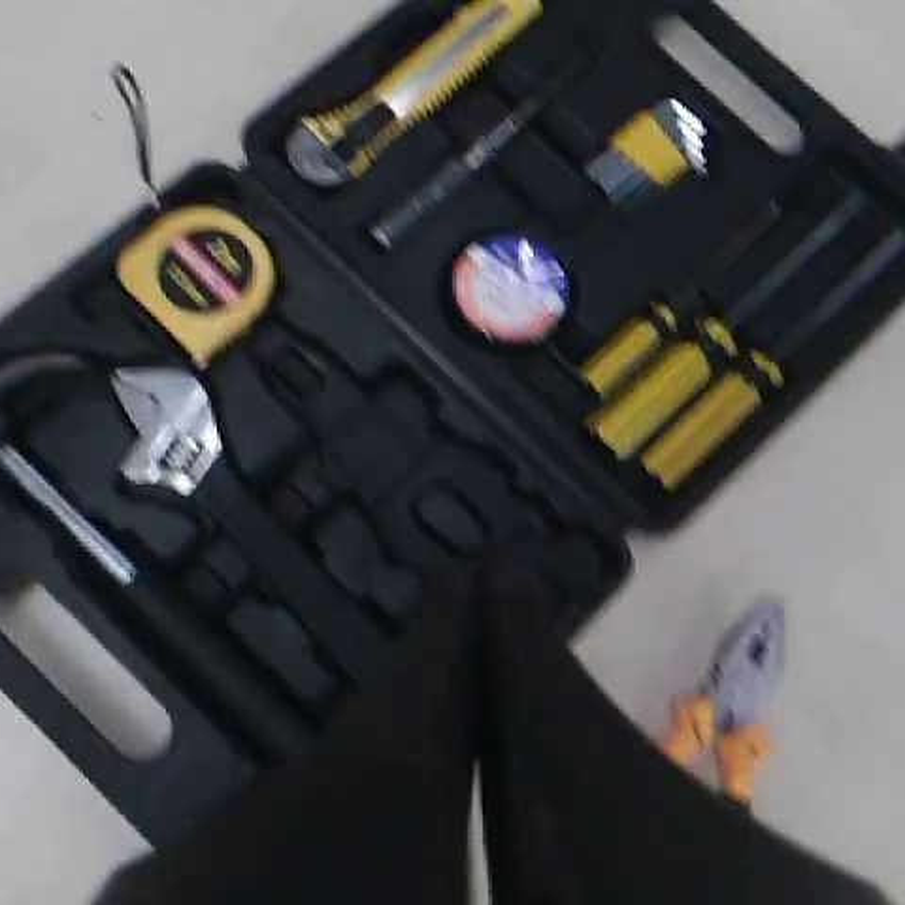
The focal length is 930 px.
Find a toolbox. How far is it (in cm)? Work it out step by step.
Location: (336, 372)
Endpoints: (12, 696), (787, 72)
Size in the image = sqrt((787 - 12)^2 + (696 - 72)^2) = 995 px
Actual size ≈ 43.9 cm
Depth = focal length * actual size / size in the image = 930 * 43.9 / 995 = 41.0 cm
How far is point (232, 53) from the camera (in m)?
0.46
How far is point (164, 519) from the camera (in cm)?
39.0
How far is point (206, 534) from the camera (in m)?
0.39
